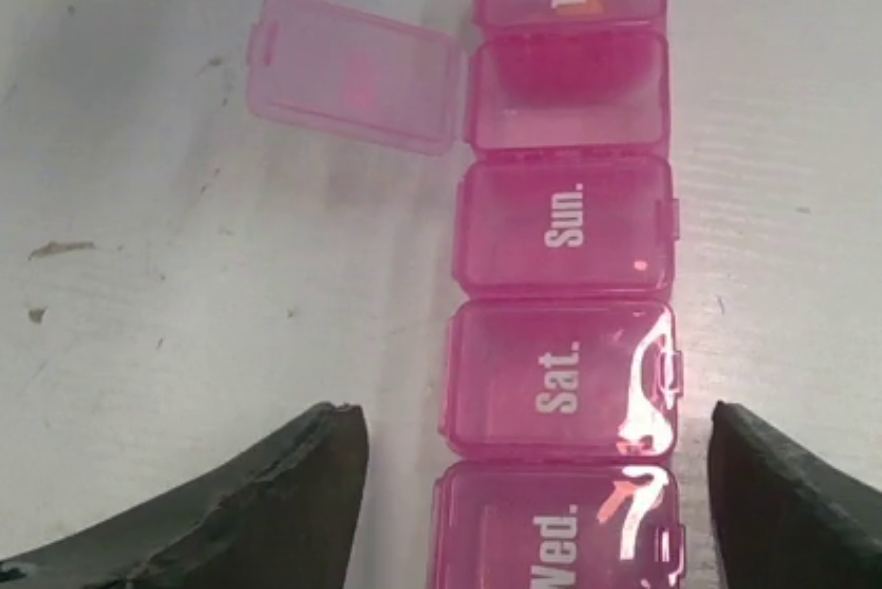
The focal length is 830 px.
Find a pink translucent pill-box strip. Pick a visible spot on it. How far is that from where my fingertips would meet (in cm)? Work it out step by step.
Where the fingertips would meet: at (533, 425), depth: about 14.9 cm
Pink translucent pill-box strip: at (566, 558), depth: about 12.8 cm
Forward = object depth - fingertip depth = 12.8 - 14.9 = -2.1 cm
Right of the fingertips: about 0.5 cm
Down from the fingertips: about 1.8 cm
Total distance = sqrt(forward^2 + right^2 + down^2) = sqrt((-2.1)^2 + 0.5^2 + 1.8^2) = 2.8 cm
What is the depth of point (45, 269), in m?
0.186
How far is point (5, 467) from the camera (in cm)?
17.0
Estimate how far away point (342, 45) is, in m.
0.156
